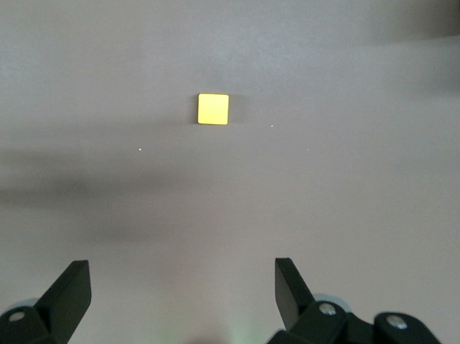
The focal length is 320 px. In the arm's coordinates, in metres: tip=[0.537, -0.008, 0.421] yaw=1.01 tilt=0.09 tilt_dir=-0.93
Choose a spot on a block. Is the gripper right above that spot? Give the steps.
Block: at (214, 109)
Where the gripper would land: (202, 136)
Error right in the picture ≈ 0.021 m
Error up in the picture ≈ 0.052 m
Picture right, in the arm's axes = (cos(yaw), sin(yaw)) = (cos(1.01), sin(1.01)) = (0.532, 0.847)
Picture up, in the arm's axes = (-sin(yaw), cos(yaw)) = (-0.847, 0.532)
Move = error right × picture right + error up × picture up = 0.021 × (0.532, 0.847) + 0.052 × (-0.847, 0.532) = (-0.033, 0.045) m
Target = tip + move = (0.537, -0.008) + (-0.033, 0.045) = (0.504, 0.037) m
Distance to move = √((-0.033)² + 0.045²) = 0.056 m
Lined up (within 0.02 m)? 0.056 ≥ 0.02, so no
